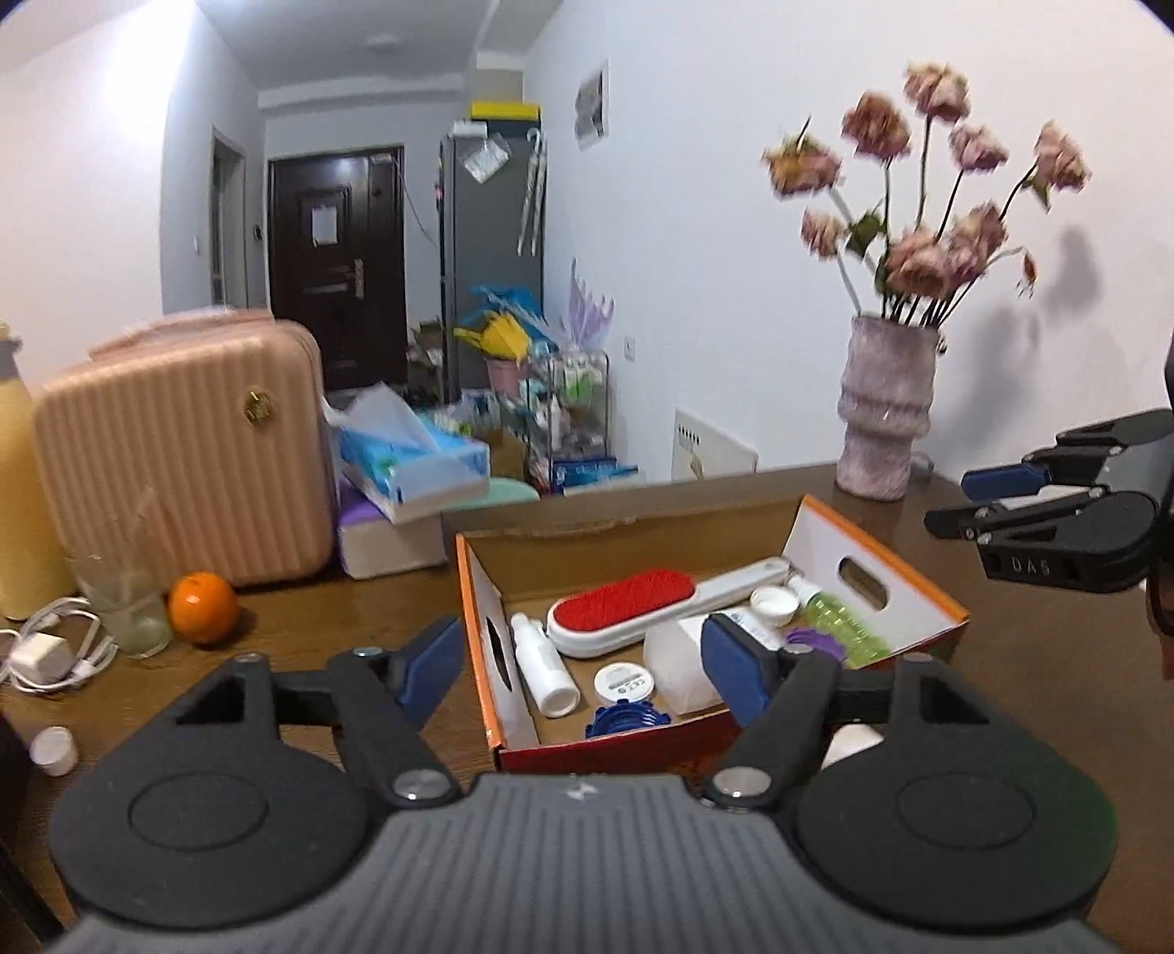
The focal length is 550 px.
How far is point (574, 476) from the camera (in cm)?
198.9
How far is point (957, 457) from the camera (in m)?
0.733
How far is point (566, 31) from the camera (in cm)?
203.7
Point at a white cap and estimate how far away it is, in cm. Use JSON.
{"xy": [621, 680], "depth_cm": 35.6}
